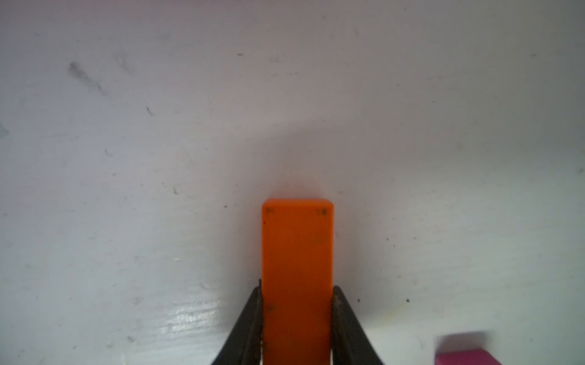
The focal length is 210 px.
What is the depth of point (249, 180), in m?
0.089
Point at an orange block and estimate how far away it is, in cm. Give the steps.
Location: (301, 285)
Endpoints: (261, 281), (332, 282)
Size in pixels = √((332 - 261)² + (282 - 281)²) = 71 px
Real size ≈ 2.6 cm
Depth = focal length × real size / size in pixels = 210 × 2.6 / 71 = 7.7 cm
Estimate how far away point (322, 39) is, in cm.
8.8
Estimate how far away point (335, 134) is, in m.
0.091
